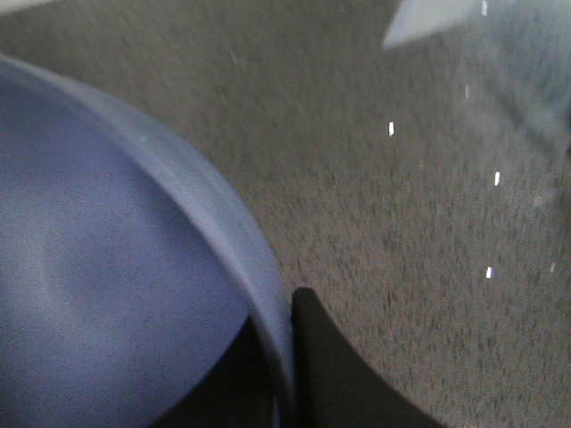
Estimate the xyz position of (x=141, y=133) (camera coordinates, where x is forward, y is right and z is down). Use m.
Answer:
(0.095, -0.032, -0.016)

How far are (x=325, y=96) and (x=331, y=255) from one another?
0.13 m

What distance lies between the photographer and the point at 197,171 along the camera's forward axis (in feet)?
0.34

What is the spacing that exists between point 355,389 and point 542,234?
30.3cm

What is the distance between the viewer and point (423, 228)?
0.32 metres

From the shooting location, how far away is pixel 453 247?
1.034ft

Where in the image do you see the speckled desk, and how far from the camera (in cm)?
(428, 223), 32.0 cm

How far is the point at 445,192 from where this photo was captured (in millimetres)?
327

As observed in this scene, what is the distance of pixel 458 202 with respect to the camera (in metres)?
0.33

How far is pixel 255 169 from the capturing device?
1.072ft

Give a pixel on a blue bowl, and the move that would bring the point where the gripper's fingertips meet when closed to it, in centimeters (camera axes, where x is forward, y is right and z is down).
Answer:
(107, 294), offset (3.0, -6.1, -0.2)

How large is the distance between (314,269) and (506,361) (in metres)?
0.14

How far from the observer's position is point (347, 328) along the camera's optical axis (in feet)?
0.97

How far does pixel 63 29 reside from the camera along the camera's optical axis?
1.163 ft

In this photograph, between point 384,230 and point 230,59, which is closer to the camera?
point 384,230

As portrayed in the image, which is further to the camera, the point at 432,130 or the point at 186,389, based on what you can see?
the point at 432,130

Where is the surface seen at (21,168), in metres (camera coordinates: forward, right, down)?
(0.136, -0.082, -0.011)

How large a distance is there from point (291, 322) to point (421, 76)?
0.30 m

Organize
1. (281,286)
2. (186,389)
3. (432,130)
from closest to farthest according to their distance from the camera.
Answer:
(281,286) < (186,389) < (432,130)
